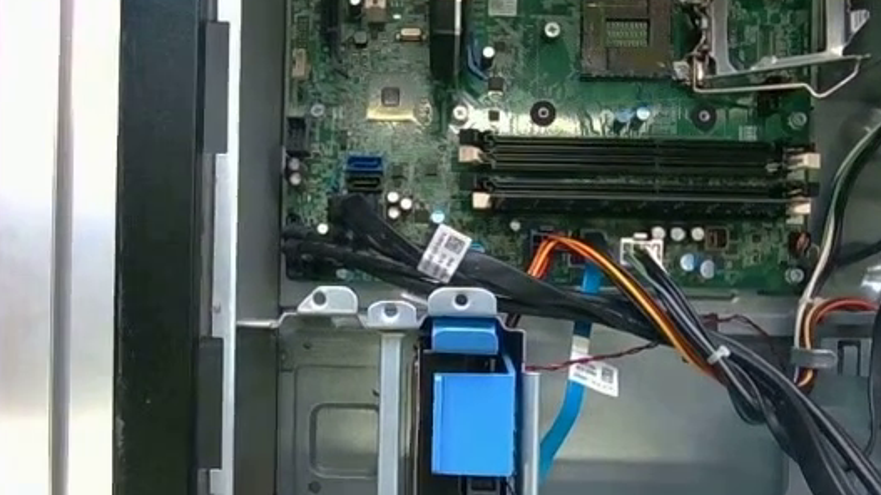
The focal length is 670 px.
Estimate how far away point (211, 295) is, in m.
0.159
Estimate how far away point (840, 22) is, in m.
0.282
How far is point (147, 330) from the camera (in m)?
0.154
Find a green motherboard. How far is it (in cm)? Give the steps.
Location: (574, 42)
Edges: (288, 93), (809, 109)
Apparent size = sqrt((809 - 288)**2 + (109 - 93)**2) = 521 px
Physical size ~ 24.2 cm
Distance from the camera = focal length * physical size / apparent size = 670 * 24.2 / 521 = 31.1 cm
